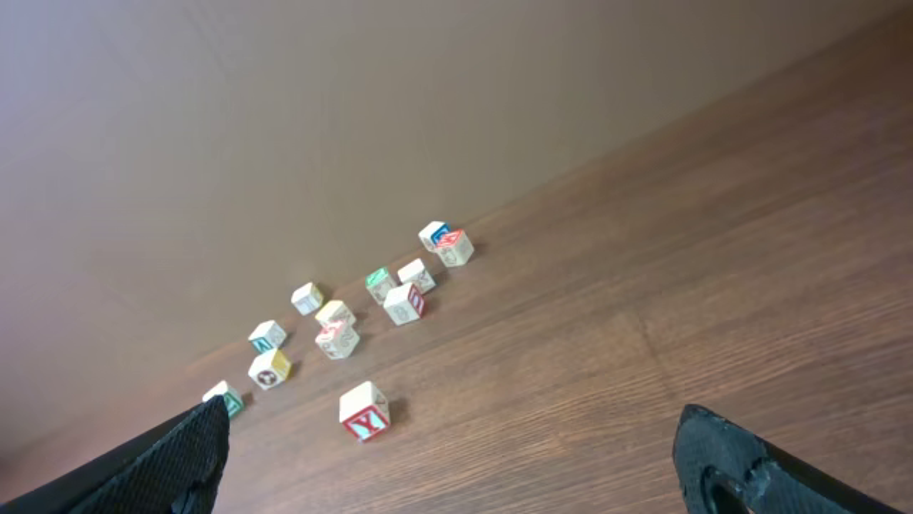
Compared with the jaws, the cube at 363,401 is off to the left.
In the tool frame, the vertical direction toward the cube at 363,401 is down.
